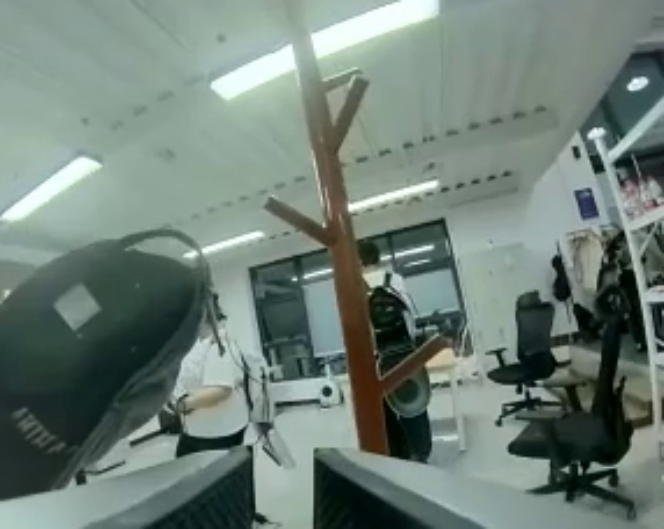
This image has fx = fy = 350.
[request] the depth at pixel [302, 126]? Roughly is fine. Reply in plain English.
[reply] Maybe 2.8 meters.
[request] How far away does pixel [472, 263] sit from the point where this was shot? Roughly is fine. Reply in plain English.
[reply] 4.8 meters or so.
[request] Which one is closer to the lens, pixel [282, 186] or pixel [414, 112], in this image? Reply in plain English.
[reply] It's pixel [414, 112].
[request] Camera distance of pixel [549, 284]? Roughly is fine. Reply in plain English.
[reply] It's 4.6 meters away.
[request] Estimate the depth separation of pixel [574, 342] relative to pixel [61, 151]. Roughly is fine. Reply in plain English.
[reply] Around 2.2 meters, I think.
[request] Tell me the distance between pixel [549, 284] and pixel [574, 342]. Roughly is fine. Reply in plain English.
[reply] 0.9 meters or so.
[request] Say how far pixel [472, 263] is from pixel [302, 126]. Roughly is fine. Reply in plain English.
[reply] Looks like 3.1 meters.
